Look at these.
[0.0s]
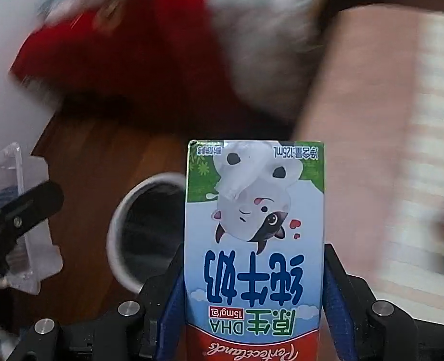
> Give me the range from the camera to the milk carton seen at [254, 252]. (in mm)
~96mm
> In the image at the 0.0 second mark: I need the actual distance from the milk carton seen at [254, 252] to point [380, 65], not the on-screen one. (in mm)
~359mm
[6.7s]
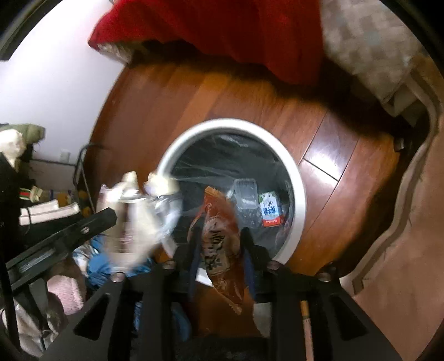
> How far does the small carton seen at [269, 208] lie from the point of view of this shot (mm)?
~429mm
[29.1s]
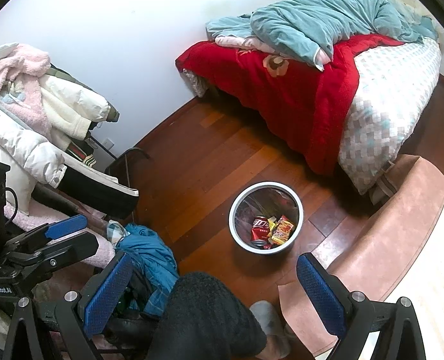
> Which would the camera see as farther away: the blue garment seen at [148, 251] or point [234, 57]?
point [234, 57]
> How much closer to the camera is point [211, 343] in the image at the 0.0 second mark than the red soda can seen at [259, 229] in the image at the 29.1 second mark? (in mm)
678mm
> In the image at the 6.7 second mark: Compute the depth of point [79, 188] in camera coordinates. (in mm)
~1076mm
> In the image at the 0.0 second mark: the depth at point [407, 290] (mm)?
~222mm
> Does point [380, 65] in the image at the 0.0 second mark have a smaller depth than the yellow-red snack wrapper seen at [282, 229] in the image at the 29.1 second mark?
yes
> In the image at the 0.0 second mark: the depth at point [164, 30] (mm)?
~621mm
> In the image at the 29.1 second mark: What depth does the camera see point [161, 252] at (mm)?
~808mm
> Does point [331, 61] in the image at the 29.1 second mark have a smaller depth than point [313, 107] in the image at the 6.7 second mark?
no
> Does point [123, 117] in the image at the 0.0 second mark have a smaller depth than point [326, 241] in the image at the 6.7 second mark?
no
